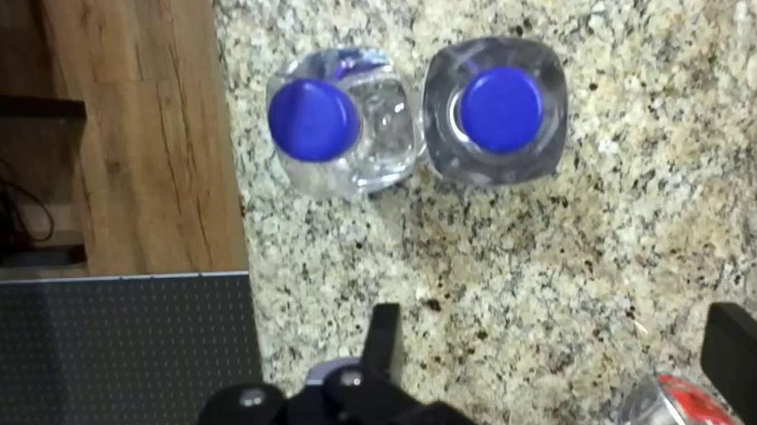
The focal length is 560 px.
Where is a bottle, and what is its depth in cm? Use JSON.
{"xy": [495, 94], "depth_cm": 19.3}
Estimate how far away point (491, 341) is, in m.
0.407
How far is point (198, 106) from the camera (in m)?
1.202
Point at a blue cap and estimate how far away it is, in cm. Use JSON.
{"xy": [315, 123], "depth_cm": 19.7}
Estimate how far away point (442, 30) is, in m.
0.357
